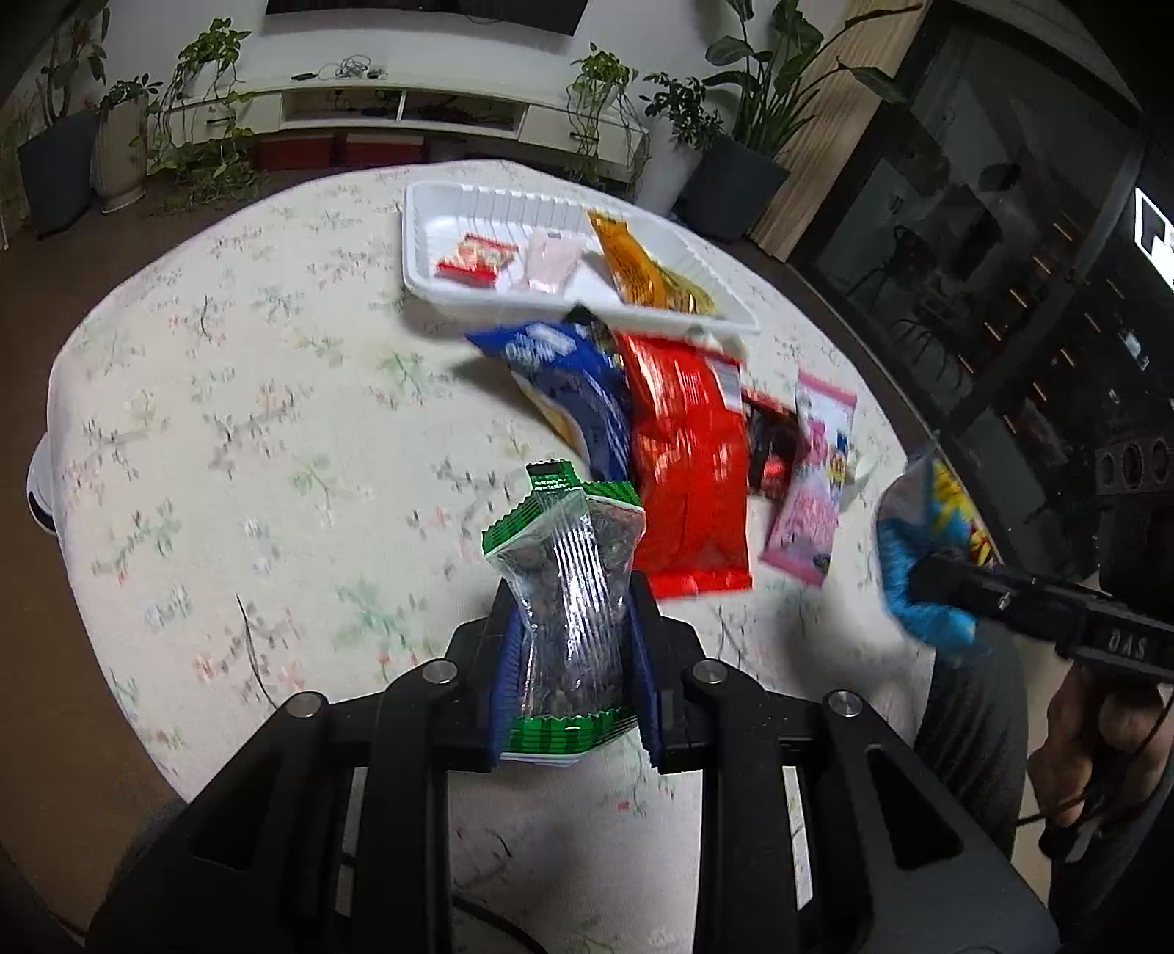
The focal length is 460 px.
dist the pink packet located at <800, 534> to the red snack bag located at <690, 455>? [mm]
~91mm
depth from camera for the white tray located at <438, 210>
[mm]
It's 343mm away.
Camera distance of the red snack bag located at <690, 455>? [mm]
Somewhere near 194mm.
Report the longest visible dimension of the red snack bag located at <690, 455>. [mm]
Estimated 120mm.
